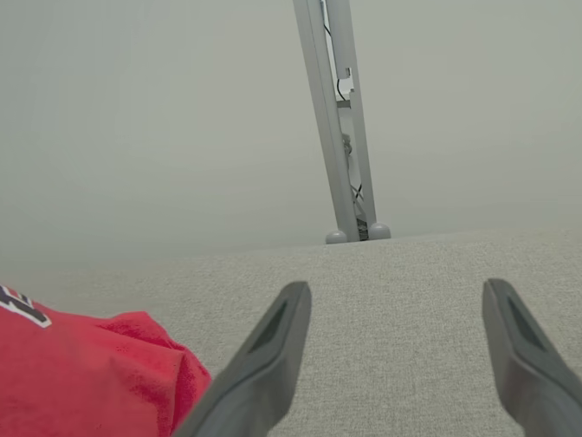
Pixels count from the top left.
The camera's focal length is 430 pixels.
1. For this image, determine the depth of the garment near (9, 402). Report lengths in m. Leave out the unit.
0.165
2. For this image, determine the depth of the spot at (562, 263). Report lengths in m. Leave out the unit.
0.338
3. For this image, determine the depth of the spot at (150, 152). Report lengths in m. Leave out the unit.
0.762
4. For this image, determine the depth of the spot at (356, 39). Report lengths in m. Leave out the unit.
0.641
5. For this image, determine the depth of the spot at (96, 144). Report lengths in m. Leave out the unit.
0.771
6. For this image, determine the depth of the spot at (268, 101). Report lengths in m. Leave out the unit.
0.697
